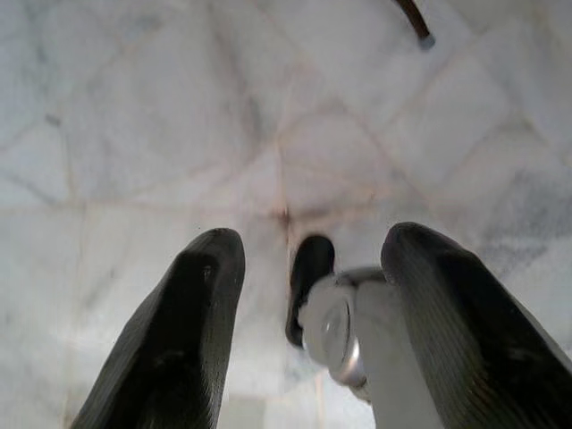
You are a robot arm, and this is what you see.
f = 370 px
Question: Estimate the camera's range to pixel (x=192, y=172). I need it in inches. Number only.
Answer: 25.5

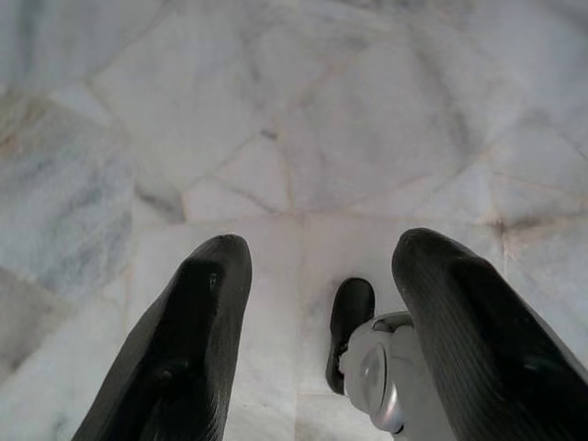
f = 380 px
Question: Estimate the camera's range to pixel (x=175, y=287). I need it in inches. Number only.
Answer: 2.7

